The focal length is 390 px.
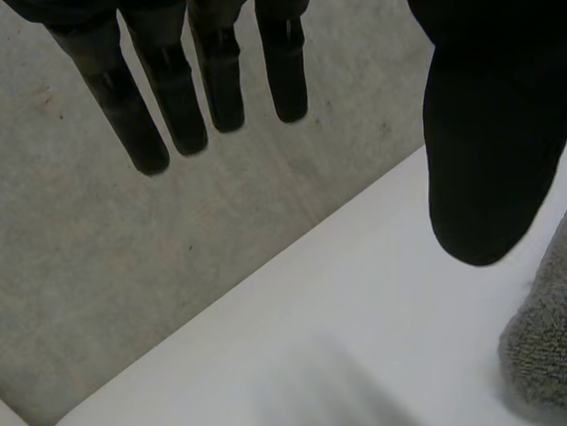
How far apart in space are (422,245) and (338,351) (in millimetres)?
158

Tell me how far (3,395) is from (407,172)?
740 mm

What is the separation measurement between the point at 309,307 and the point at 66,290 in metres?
0.396

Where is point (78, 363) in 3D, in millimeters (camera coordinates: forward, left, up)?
(616, 328, -243)

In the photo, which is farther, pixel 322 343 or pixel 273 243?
pixel 273 243

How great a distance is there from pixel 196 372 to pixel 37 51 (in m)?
0.504

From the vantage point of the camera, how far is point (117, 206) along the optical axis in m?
0.613

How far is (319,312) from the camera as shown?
0.436 m

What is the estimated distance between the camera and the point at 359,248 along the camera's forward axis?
51.6 centimetres

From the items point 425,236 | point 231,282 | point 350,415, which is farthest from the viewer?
point 231,282

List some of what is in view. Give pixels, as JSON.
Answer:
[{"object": "towel", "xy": [561, 328]}]

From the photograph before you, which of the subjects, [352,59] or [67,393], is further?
[352,59]

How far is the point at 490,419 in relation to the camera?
22.2 cm

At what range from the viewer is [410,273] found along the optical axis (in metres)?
0.397

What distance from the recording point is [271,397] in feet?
1.157

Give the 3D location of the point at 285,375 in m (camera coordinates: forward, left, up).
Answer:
(0.370, -0.002, -0.157)

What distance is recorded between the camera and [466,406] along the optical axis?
23.8 centimetres

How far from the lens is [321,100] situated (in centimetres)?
69.8
